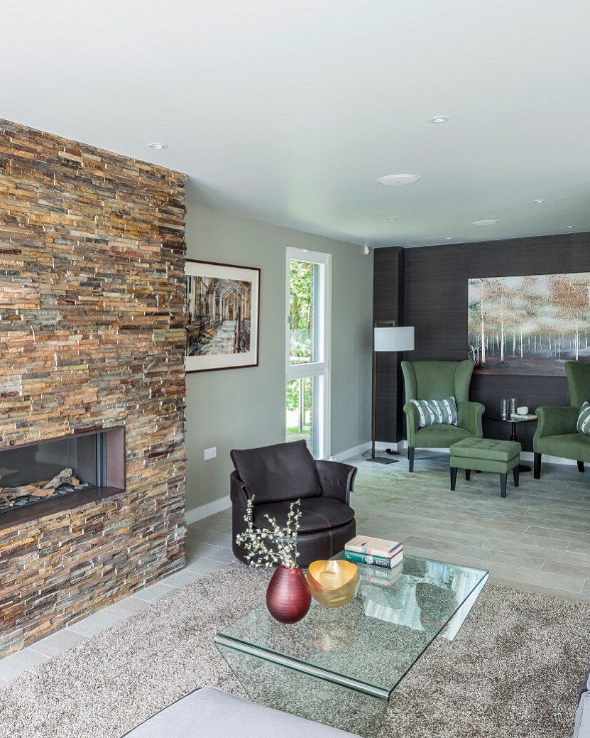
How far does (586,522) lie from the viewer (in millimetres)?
4952

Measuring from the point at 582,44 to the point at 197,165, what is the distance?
220 cm

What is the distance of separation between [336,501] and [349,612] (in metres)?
1.57

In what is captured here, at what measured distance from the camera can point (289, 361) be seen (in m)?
6.18

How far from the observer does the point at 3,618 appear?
9.54 feet

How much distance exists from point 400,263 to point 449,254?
58 cm

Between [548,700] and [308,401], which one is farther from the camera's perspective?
[308,401]

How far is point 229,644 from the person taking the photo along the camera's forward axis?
235cm

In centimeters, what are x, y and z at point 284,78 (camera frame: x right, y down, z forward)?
(-4, -113, 245)

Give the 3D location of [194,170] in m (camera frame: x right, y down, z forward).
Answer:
(-0.62, -1.21, 3.84)

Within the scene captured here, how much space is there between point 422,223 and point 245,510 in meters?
3.34

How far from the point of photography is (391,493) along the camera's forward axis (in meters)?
5.85

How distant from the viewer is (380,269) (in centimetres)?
766

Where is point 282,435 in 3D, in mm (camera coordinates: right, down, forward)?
(-117, 648, 6079)

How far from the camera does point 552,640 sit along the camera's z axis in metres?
3.08

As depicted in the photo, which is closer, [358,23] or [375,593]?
[358,23]

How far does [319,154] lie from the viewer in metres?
3.52

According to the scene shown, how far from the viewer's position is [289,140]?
128 inches

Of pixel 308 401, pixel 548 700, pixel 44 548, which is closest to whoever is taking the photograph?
pixel 548 700

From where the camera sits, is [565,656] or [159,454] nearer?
[565,656]

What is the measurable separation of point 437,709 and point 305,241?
4678mm

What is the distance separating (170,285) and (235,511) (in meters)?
1.48

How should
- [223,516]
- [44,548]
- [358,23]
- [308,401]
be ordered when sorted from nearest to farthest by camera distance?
1. [358,23]
2. [44,548]
3. [223,516]
4. [308,401]
